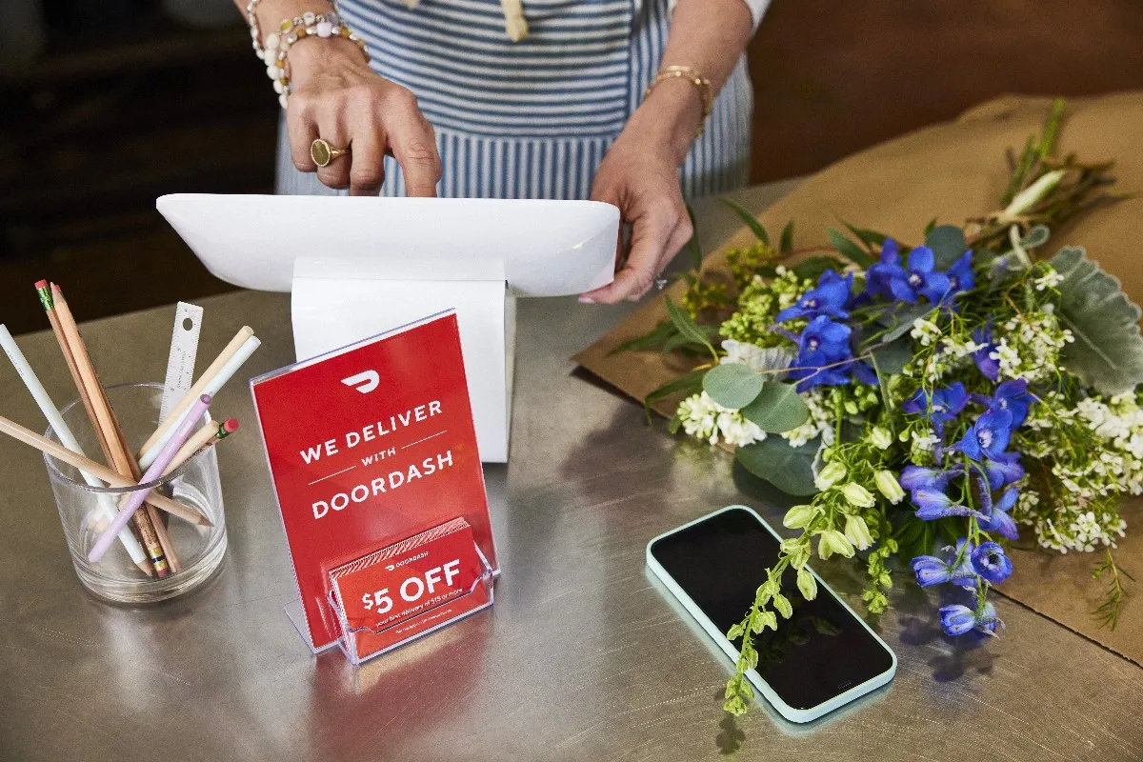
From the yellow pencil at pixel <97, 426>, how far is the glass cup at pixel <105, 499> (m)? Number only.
0.042
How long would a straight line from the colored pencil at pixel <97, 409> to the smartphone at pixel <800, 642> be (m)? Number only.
0.417
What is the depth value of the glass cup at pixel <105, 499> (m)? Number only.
0.930
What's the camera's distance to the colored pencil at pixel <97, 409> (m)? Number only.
0.921
